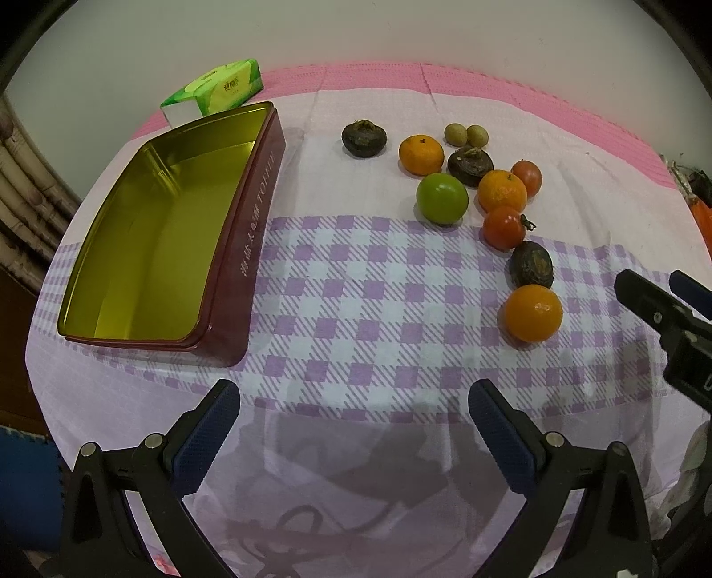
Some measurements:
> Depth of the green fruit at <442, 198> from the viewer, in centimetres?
17.0 cm
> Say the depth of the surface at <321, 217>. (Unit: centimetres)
19.8 cm
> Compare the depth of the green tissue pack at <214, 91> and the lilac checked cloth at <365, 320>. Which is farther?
The green tissue pack
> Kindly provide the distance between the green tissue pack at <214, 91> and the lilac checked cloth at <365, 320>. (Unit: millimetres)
362 mm
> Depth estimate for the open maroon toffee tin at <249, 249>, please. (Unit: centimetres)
17.0 cm
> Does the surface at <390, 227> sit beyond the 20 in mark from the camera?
Nope
